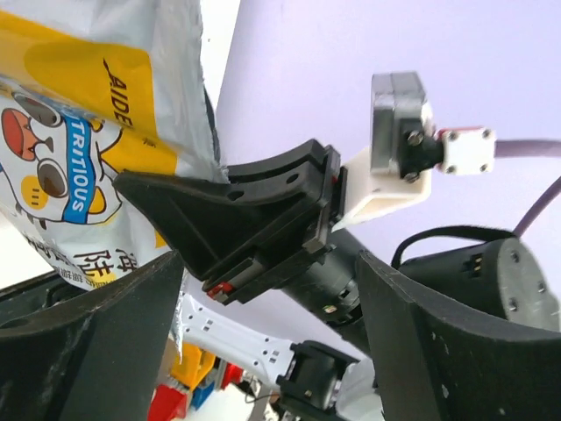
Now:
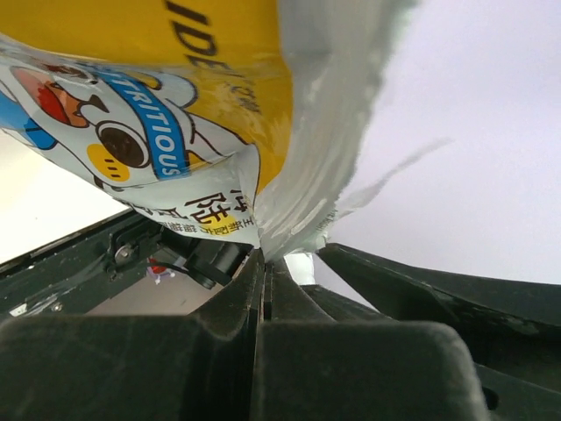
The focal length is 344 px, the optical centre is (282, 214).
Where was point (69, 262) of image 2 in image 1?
[4, 314]
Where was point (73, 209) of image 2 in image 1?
[16, 260]
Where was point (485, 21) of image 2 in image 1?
[355, 114]
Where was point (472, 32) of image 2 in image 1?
[349, 121]
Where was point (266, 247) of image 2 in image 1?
moved
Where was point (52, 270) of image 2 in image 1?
out of view
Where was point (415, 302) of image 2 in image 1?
moved
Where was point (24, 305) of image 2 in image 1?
out of view
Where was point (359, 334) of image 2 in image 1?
on the gripper
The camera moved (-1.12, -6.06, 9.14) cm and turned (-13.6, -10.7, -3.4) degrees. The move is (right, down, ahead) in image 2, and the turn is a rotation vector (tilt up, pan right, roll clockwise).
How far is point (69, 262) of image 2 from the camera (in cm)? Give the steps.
Match in image 1: (4, 314)
Lens distortion: small
Corrected for the turn = (4, 314) rotated by (13.6, 10.7, 3.4) degrees = (101, 211)
Disparity in y = 211 − 262 = -51 px
Pixels from centre = 211 − 214 = -3 px
Depth = (focal length × move down − pixels from centre × move ahead) / disparity = (344 × (-6.06) − (-3) × 9.14) / (-51) = (-2084.64 − (-27.42)) / (-51) = -2057.22 / (-51) = 40.3 cm
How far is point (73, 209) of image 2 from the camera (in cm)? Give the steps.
Match in image 1: (16, 260)
Lens distortion: small
Corrected for the turn = (16, 260) rotated by (13.6, 10.7, 3.4) degrees = (107, 165)
Disparity in y = 165 − 209 = -44 px
Pixels from centre = 165 − 214 = -49 px
Depth = (focal length × move down − pixels from centre × move ahead) / disparity = (344 × (-6.06) − (-49) × 9.14) / (-44) = (-2084.64 − (-447.86)) / (-44) = -1636.78 / (-44) = 37.2 cm
